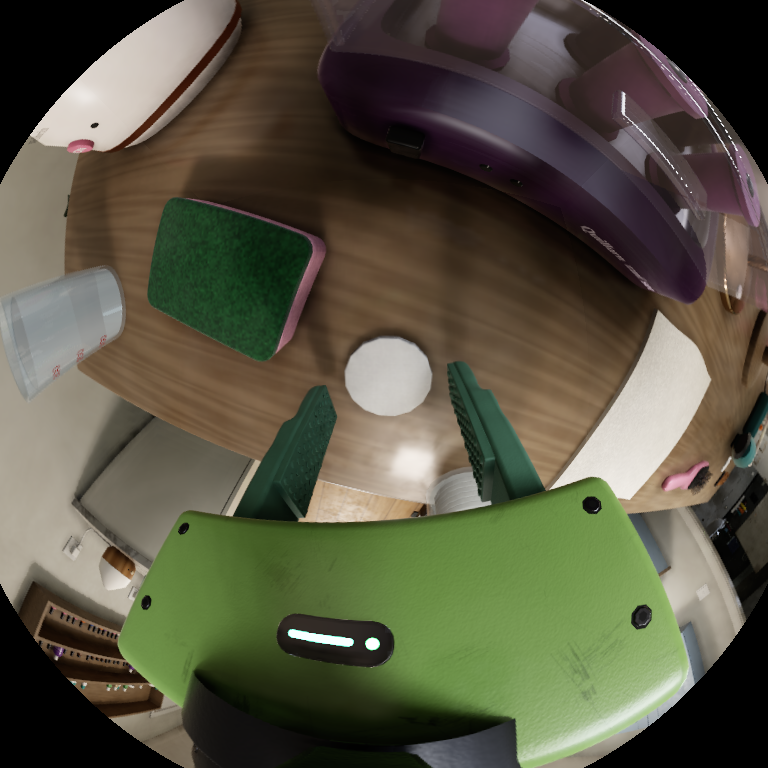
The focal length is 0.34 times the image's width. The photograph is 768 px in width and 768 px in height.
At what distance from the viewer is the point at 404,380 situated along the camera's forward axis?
151 millimetres

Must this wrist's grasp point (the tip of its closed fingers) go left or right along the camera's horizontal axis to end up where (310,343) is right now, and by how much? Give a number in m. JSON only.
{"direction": "left", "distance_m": 0.046}

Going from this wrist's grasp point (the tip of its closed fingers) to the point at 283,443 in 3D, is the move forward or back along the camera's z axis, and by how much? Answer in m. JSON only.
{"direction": "back", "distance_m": 0.050}

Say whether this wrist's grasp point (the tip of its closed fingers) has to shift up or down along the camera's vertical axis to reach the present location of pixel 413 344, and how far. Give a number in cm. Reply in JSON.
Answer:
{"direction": "up", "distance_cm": 2.3}

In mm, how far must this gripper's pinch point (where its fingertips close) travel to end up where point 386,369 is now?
10

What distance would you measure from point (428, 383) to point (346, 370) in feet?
0.159

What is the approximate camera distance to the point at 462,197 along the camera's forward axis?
0.346 feet

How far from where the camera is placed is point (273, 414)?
0.571ft

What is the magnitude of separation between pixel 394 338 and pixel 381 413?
0.049 metres

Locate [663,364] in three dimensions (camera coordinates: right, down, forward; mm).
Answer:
(243, -17, 132)

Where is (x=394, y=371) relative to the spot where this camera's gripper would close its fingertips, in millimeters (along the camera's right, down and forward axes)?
(3, -8, 2)

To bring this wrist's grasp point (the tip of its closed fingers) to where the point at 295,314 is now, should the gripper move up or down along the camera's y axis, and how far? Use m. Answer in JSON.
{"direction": "up", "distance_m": 0.037}

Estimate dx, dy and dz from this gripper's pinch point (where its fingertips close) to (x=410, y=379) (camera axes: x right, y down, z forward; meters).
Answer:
(0.012, -0.004, 0.004)

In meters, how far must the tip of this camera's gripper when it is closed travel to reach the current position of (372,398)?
0.017

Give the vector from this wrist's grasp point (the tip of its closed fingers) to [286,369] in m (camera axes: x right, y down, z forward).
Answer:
(-0.064, -0.010, 0.010)

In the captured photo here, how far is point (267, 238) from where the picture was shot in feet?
0.300

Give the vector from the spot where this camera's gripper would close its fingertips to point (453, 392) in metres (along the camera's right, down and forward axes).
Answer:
(0.029, 0.003, -0.028)

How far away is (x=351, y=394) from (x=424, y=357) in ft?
0.161

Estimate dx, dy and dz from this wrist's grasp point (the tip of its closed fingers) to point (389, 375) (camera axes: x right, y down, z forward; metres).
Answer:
(0.000, -0.006, 0.004)

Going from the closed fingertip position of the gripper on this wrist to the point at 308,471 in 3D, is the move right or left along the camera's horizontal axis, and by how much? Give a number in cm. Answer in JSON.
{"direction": "left", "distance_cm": 3.4}
